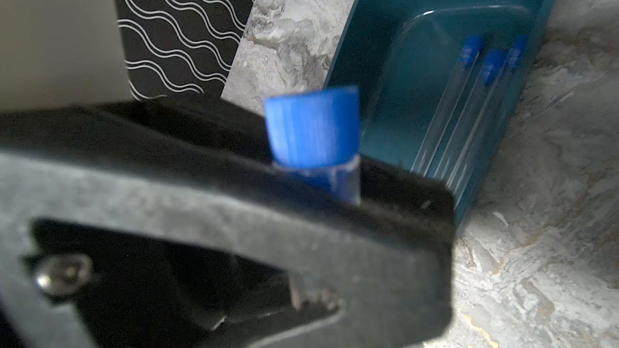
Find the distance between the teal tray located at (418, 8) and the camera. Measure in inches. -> Roughly 11.0 in.
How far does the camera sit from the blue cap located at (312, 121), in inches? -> Roughly 2.0 in.
